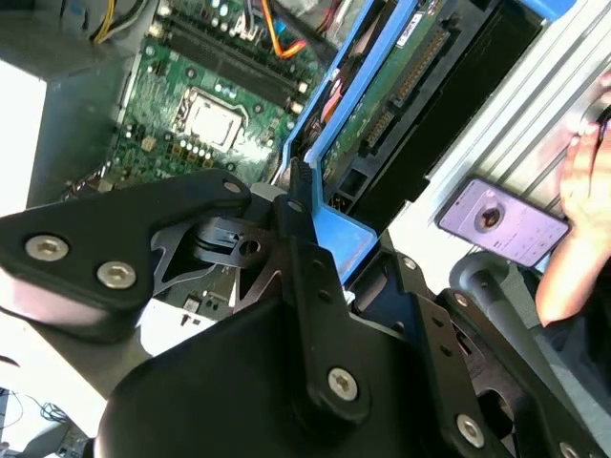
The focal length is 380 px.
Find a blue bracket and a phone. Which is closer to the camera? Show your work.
Blue bracket: pixel (348, 239), depth ≈ 13.0 cm
Phone: pixel (484, 215), depth ≈ 46.5 cm
Compare the depths: 13.0 < 46.5
Answer: blue bracket
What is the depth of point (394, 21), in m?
0.14
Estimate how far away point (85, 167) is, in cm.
38.9
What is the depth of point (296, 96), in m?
0.38
